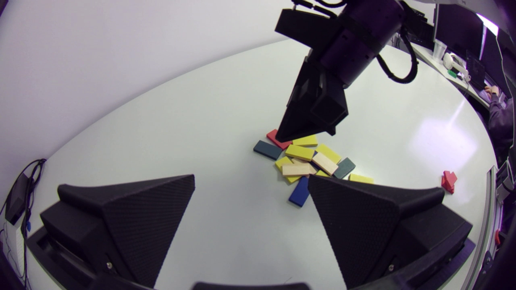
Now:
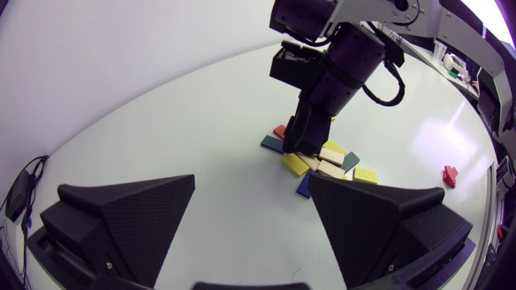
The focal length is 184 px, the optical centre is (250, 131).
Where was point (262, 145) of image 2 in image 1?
[255, 150]
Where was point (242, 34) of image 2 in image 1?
[238, 33]
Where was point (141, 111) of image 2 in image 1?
[137, 113]
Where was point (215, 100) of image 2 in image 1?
[210, 103]
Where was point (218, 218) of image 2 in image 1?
[211, 224]
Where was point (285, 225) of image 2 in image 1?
[278, 232]
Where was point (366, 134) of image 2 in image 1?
[362, 139]
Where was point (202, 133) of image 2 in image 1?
[197, 136]
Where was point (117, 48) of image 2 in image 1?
[112, 50]
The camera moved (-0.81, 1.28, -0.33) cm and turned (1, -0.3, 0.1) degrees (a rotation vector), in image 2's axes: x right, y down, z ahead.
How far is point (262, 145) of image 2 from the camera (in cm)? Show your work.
Same point in image 1: (255, 150)
Lens distortion: small
Corrected for the turn = (255, 150) rotated by (-1, 0.3, -0.1) degrees = (256, 153)
Disparity in y = 153 − 145 = 8 px, too small to triangulate
Depth ≈ 30.1 cm
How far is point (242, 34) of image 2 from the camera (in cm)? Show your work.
Same point in image 1: (238, 33)
Lens distortion: too large to triangulate
Depth ≈ 57.5 cm
